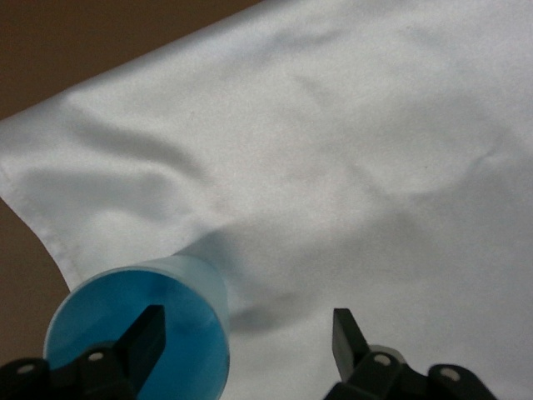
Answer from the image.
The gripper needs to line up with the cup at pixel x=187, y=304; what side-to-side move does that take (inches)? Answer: Left 1.7 in
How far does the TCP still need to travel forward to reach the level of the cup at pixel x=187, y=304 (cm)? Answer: About 5.0 cm
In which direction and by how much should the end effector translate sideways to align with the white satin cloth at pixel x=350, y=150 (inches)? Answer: Right 2.4 in
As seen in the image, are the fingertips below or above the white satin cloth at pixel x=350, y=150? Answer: Below
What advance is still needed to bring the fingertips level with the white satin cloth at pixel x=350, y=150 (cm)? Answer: About 4.6 cm
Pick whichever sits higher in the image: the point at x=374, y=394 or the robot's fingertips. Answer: The robot's fingertips
